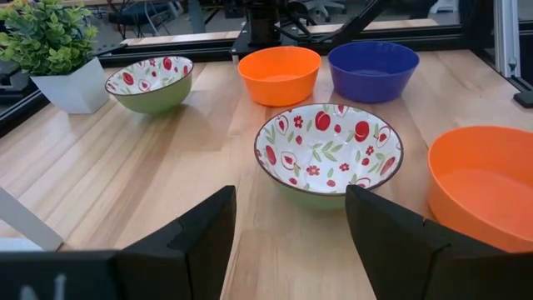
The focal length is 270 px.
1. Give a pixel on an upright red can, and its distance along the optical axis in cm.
not in frame
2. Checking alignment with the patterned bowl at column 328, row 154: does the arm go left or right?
right
